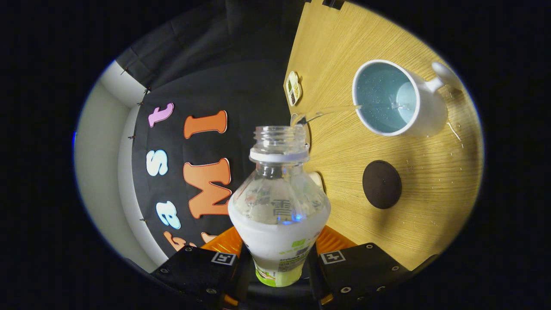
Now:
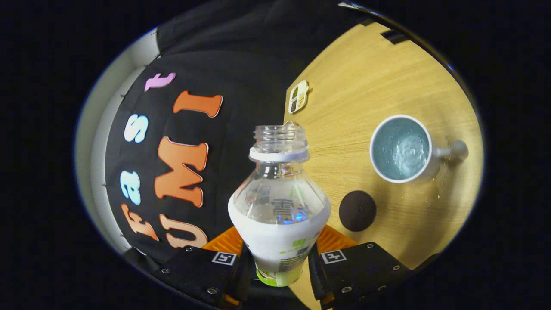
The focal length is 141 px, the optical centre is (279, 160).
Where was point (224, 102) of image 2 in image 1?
[229, 116]
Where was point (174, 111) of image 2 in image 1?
[186, 137]
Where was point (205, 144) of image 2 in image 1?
[225, 159]
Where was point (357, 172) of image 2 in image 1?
[368, 141]
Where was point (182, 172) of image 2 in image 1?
[211, 190]
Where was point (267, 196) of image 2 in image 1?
moved
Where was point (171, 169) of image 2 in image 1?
[200, 190]
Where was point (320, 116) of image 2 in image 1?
[317, 100]
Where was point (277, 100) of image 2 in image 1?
[277, 98]
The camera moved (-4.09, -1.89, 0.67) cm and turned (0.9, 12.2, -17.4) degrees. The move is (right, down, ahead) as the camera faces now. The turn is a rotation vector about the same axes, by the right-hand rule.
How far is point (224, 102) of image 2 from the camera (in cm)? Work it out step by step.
Same point in image 1: (229, 116)
Lens distortion: too large to triangulate
Depth by eye: about 65.2 cm
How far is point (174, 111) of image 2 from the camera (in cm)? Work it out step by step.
Same point in image 1: (186, 137)
Lens distortion: too large to triangulate
Depth by eye: about 56.1 cm
